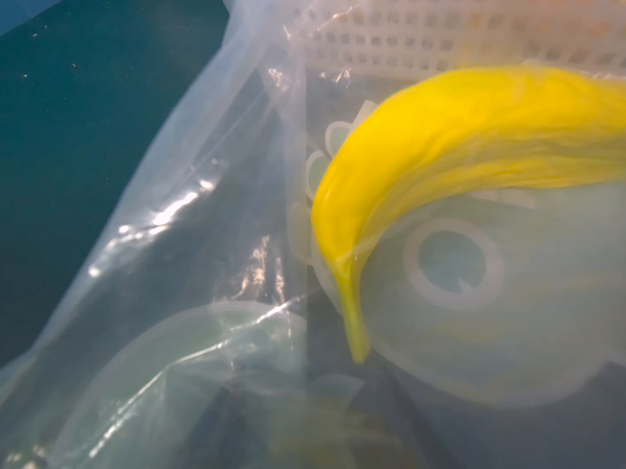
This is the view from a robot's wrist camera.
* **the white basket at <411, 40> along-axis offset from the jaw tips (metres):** 0.107
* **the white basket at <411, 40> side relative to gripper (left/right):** right
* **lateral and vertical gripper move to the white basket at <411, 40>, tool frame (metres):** 0.053 to the right and 0.108 up
